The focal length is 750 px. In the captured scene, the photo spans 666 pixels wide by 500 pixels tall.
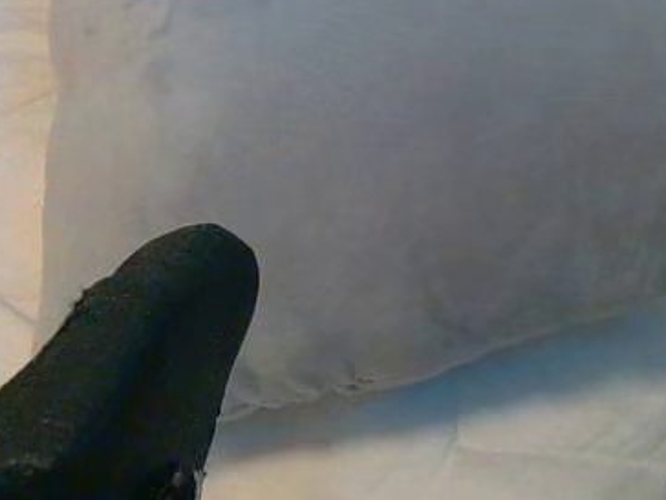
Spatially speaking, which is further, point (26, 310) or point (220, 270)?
point (26, 310)

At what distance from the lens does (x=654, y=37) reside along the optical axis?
0.597 ft

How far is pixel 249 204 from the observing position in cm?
18.1

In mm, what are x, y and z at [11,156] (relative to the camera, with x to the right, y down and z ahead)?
(-144, -43, 355)

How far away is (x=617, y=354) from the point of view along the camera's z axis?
281 mm

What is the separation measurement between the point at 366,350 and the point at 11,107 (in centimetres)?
25.4

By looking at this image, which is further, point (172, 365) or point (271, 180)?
point (271, 180)

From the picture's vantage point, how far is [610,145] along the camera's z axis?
7.20 inches

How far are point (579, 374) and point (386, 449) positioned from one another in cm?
7.8

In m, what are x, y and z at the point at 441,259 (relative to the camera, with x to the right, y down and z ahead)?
(0.027, 0.002, 0.186)

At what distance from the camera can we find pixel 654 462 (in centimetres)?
26.6

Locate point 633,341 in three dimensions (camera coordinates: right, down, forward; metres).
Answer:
(0.117, 0.036, 0.283)

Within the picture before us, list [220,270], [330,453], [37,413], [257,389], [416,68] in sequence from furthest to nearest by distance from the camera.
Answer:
[330,453] > [257,389] > [416,68] > [220,270] > [37,413]

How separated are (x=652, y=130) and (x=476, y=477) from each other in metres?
0.135

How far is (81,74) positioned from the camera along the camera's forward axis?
222 mm

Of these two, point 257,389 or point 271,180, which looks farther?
point 257,389

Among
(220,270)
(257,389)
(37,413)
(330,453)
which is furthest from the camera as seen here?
(330,453)

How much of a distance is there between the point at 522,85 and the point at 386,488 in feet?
0.481

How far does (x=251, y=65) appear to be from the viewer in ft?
0.593

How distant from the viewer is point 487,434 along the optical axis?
0.867 feet

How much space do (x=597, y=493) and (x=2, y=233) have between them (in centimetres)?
25.8

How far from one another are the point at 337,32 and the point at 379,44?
0.011 metres

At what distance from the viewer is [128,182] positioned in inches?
7.66
